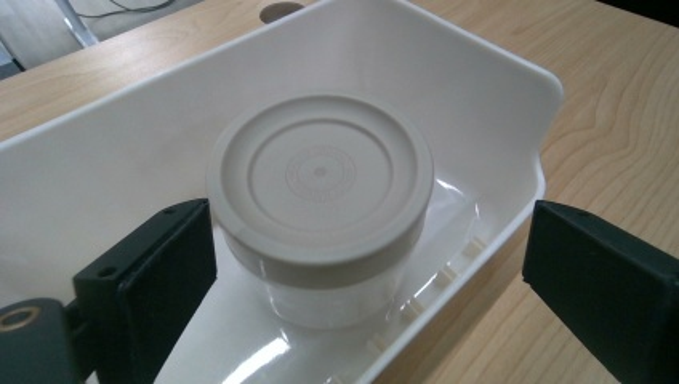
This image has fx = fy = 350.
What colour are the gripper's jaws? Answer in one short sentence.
The gripper's jaws are black.
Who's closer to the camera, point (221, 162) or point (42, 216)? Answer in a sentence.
Point (221, 162) is closer to the camera.
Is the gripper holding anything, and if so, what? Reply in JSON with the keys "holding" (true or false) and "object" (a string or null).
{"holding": false, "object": null}
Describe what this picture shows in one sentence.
A robot gripper's two dark jaws are open around a round, lidded container that sits in a white plastic bin on a wooden table.
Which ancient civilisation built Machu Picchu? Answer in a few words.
The Inca civilisation
